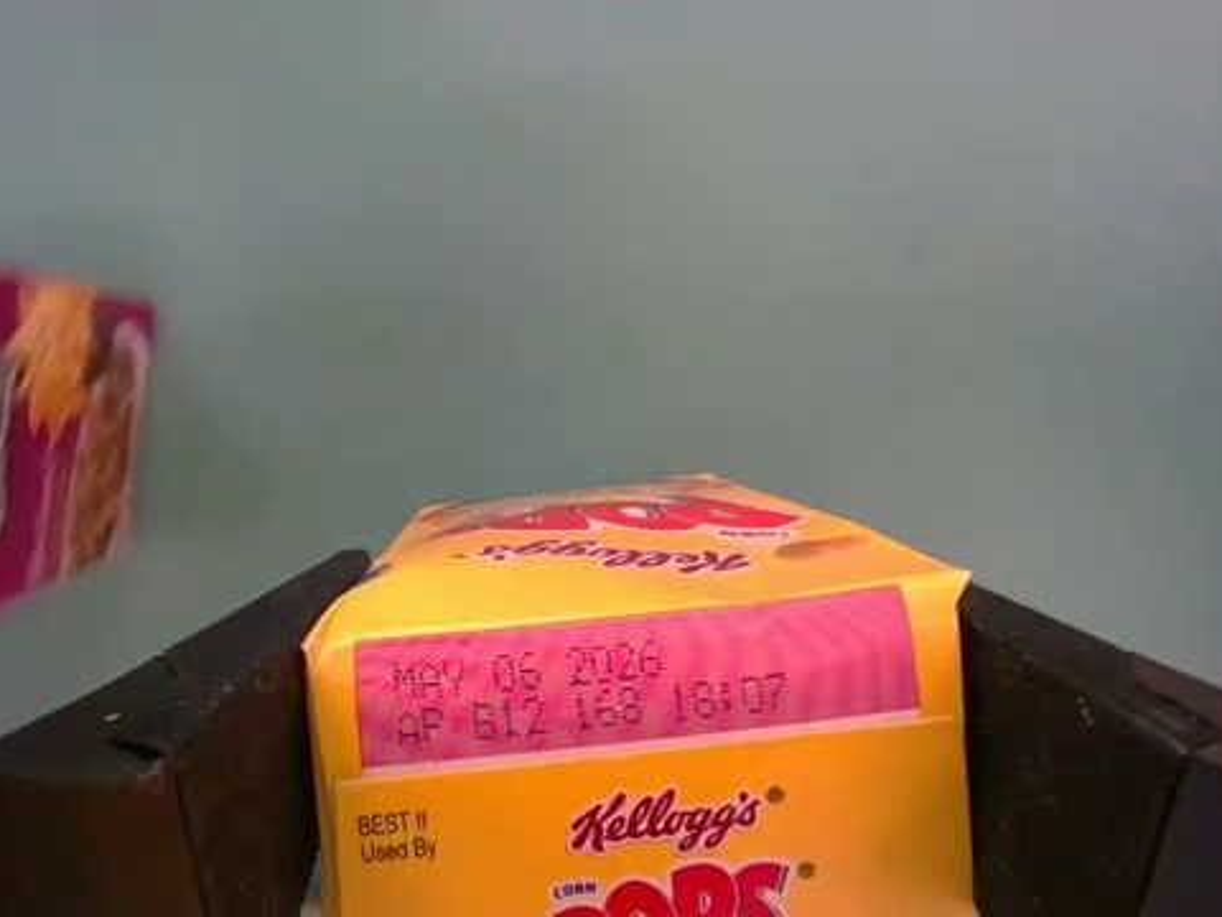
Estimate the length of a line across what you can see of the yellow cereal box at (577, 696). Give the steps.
Physical size ~ 6.4 cm
Edge pixels: (311, 696), (961, 696)
Apparent size = 961 - 311 = 650 px
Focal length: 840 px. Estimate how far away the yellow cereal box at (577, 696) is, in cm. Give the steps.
Distance from the camera = focal length * physical size / apparent size = 840 * 6.4 / 650 = 8.3 cm
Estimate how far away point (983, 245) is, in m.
0.267
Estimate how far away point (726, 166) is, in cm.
25.9
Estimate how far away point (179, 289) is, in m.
0.254
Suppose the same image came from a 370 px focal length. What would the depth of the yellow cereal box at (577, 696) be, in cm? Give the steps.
Distance from the camera = focal length * physical size / apparent size = 370 * 6.4 / 650 = 3.6 cm
